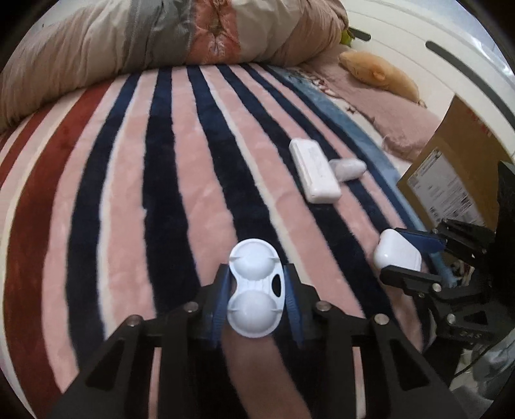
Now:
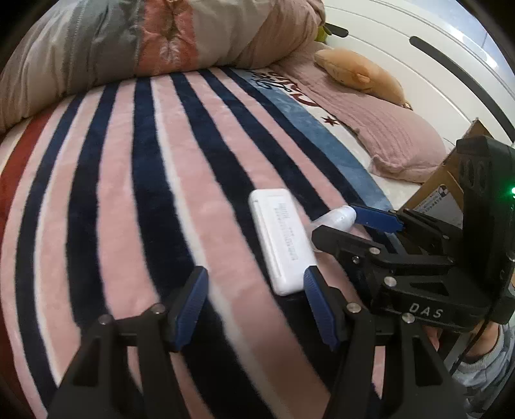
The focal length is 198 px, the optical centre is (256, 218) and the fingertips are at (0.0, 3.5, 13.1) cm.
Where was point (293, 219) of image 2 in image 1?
[321, 158]
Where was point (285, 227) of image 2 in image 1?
[316, 161]
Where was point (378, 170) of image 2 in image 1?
[389, 149]
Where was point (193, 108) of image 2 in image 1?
[240, 89]
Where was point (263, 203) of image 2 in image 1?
[300, 145]
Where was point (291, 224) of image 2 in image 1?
[320, 160]
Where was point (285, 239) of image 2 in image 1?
[316, 165]
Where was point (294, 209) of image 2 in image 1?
[321, 152]
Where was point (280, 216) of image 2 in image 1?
[312, 154]
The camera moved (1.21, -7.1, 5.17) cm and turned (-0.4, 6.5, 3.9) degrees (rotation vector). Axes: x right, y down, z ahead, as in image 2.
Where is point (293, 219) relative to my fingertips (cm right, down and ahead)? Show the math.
Same point in image 1: (321, 158)
Lens distortion: too large to triangulate
Depth ≈ 14.8 cm
Right of the camera = (x − centre x) × depth / focal length = (293 − 256) × 14.8 / 198 = 2.8 cm
Down from the camera = (y − centre y) × depth / focal length = (219 − 218) × 14.8 / 198 = 0.1 cm
Offset = (right, down, depth) − fingertips = (2.8, 0.1, 14.8) − (0.0, 3.5, 13.1) = (2.8, -3.4, 1.7) cm
Between the fingers? no
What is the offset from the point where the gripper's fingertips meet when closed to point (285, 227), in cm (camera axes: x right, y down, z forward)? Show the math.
Same point in image 1: (316, 161)
Lens distortion: too large to triangulate
Depth ≈ 14.2 cm
Right of the camera = (x − centre x) × depth / focal length = (285 − 256) × 14.2 / 198 = 2.1 cm
Down from the camera = (y − centre y) × depth / focal length = (227 − 218) × 14.2 / 198 = 0.6 cm
Offset = (right, down, depth) − fingertips = (2.1, 0.6, 14.2) − (0.0, 3.5, 13.1) = (2.1, -2.9, 1.1) cm
Between the fingers? no
